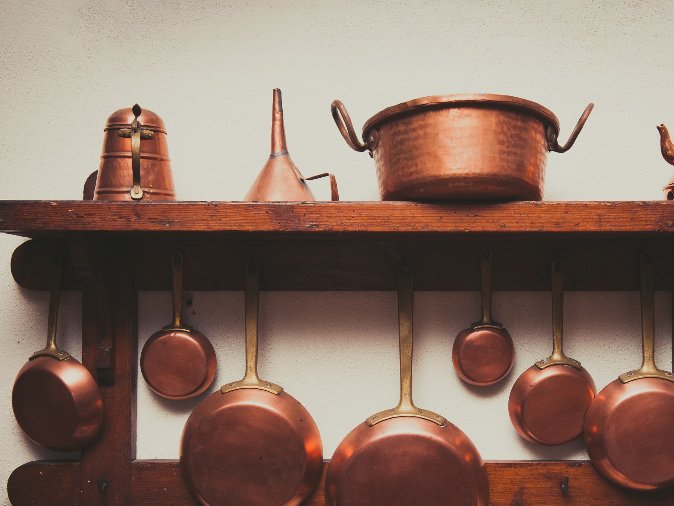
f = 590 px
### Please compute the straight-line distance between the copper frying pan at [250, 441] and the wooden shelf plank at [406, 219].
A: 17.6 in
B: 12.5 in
A

